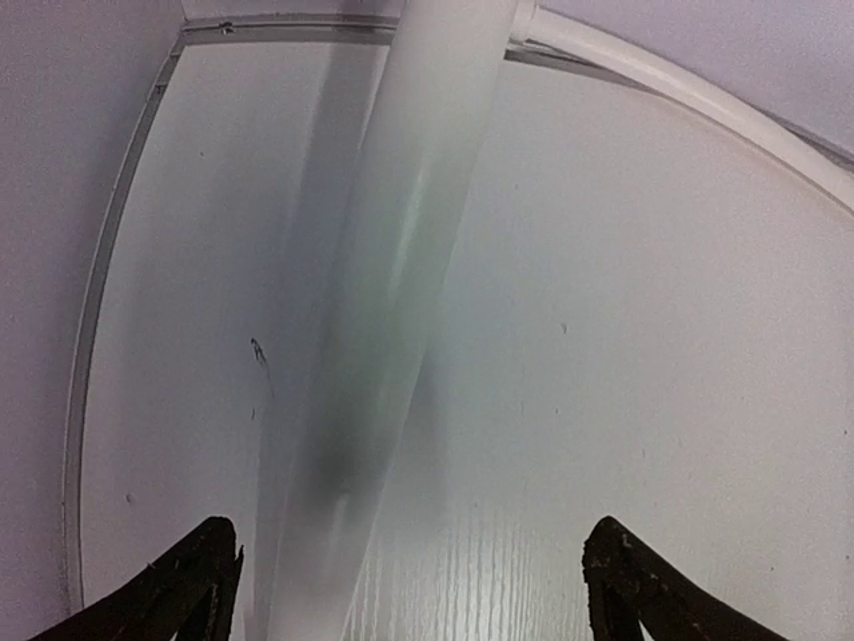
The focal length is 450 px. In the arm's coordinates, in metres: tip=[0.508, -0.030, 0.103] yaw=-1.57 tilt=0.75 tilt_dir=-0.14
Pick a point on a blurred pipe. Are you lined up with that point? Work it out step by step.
Blurred pipe: at (400, 267)
Spot straight below the gripper: (388, 495)
Error right in the image ≈ 0.004 m
Error up in the image ≈ 0.104 m
Image right, in the arm's axes = (cos(yaw), sin(yaw)) = (cos(-1.57), sin(-1.57)) = (0.001, -1.000)
Image up, in the arm's axes = (-sin(yaw), cos(yaw)) = (1.000, 0.001)
Move = error right · image right + error up · image up = 0.004 · (0.001, -1.000) + 0.104 · (1.000, 0.001) = (0.104, -0.004) m
Target = tip + move = (0.508, -0.030) + (0.104, -0.004) = (0.612, -0.034) m
Distance to move = √(0.104² + (-0.004)²) = 0.104 m
Lined up (within 0.02 m)? 0.104 ≥ 0.02, so no
